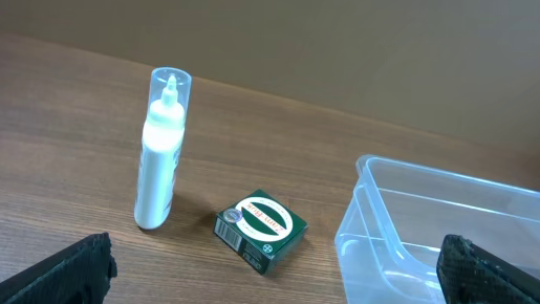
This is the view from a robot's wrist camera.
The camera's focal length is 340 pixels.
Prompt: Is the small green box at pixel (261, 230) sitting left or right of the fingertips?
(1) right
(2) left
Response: 2

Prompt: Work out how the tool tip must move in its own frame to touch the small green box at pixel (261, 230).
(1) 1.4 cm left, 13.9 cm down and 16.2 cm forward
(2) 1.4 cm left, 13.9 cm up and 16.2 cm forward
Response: 1

